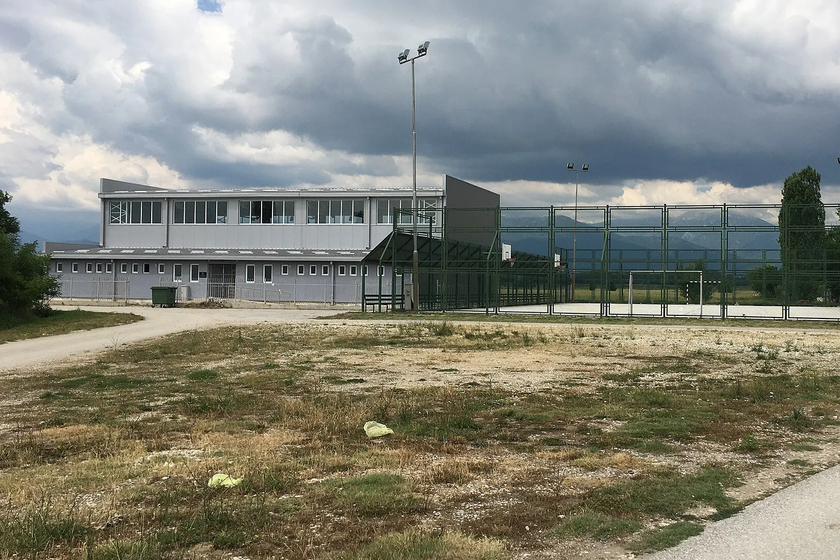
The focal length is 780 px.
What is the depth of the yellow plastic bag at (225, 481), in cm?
691.4
